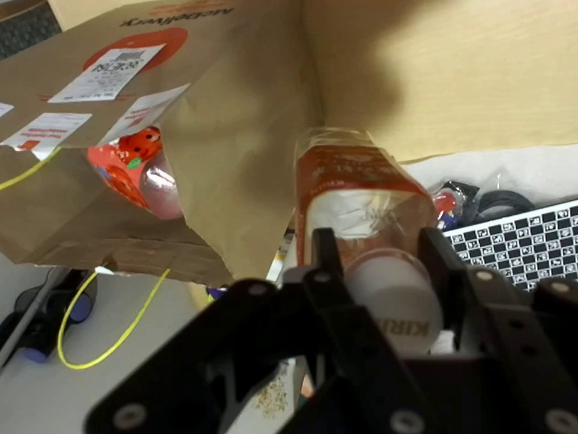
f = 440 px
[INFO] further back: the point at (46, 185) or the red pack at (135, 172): The point at (46, 185)
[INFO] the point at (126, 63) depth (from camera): 0.484 meters
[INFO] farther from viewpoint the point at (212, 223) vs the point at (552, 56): The point at (552, 56)
